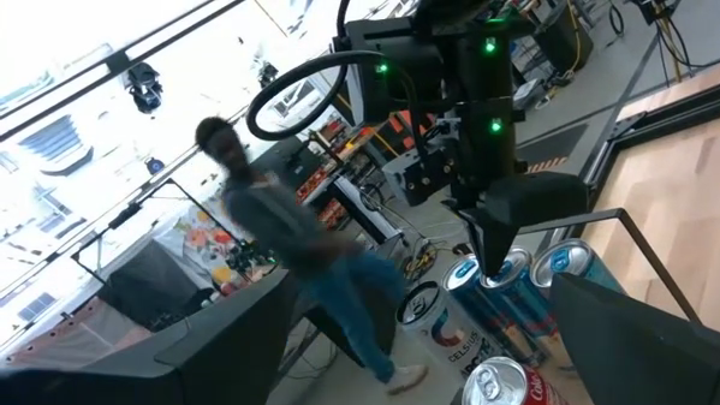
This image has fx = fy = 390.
**Question:** If you widened the canvas to add room next to the white canned beverage located at (434,320) on the side away from the blue-tabbed canned beverage located at (570,257), which edge would you extend, right or left?
**Answer:** left

**Question:** Looking at this photo, which side of the blue-tabbed canned beverage located at (570,257) holds the white canned beverage located at (434,320), left or right?
**Answer:** left

